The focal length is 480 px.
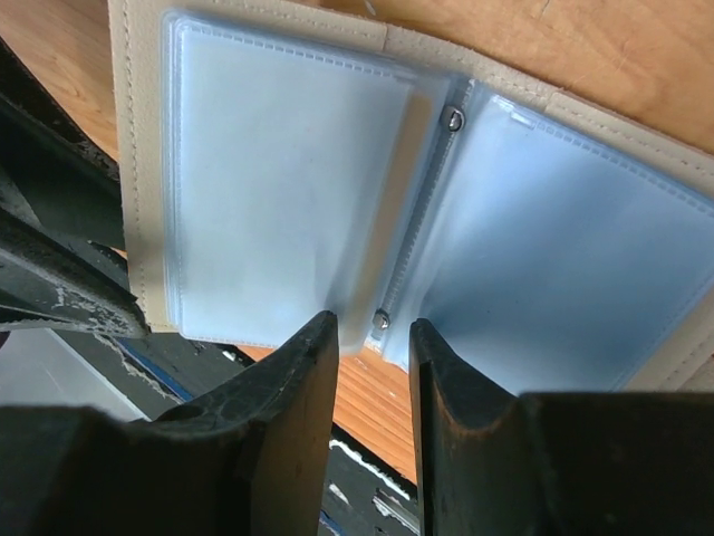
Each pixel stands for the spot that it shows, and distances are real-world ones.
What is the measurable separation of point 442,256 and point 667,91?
64 millimetres

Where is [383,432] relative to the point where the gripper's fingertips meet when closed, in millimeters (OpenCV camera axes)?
(6, 50, 45)

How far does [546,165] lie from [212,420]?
0.284 feet

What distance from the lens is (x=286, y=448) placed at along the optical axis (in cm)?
8.3

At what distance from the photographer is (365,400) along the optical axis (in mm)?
192

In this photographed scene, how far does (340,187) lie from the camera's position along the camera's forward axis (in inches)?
4.93

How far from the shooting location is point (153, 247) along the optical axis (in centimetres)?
14.0

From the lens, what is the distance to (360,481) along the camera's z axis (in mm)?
221

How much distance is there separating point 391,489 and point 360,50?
0.178 meters

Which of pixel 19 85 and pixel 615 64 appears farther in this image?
pixel 19 85

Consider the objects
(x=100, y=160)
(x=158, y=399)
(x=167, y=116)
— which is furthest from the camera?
(x=158, y=399)

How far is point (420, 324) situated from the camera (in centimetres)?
13.4

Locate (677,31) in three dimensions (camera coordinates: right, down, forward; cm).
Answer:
(6.2, -4.5, 8.7)

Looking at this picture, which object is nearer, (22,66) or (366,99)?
(366,99)

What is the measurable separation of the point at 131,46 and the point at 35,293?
0.066 metres

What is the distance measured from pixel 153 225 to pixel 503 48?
103 millimetres

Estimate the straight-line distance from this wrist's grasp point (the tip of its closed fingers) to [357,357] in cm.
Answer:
3.8

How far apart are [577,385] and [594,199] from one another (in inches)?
1.99

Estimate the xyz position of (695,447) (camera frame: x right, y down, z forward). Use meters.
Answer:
(0.023, 0.012, 0.030)

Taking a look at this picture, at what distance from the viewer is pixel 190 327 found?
0.499 ft

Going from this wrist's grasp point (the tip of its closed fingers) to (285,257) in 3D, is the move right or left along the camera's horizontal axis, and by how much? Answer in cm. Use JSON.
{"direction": "left", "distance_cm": 2.5}

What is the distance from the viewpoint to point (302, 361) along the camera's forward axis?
0.107 m

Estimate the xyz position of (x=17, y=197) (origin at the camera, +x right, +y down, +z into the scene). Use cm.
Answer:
(-10.0, -2.1, 14.8)

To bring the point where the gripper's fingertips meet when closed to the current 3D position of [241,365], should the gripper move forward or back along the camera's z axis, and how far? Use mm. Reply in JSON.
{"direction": "forward", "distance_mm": 89}

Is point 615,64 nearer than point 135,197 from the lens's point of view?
Yes

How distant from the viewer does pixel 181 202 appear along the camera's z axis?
0.131m

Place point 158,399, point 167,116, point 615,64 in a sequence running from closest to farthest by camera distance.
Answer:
point 615,64 → point 167,116 → point 158,399
